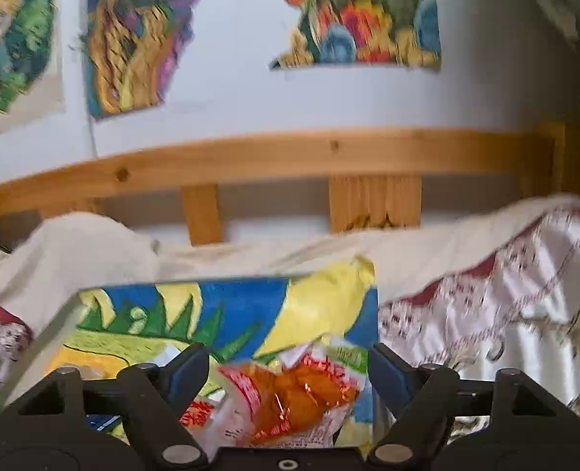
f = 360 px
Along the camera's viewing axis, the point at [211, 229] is 47.0 cm out.
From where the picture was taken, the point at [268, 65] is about 45.5 cm away.
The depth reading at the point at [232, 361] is 31.0 cm.
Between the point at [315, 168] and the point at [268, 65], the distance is 16.5 cm.
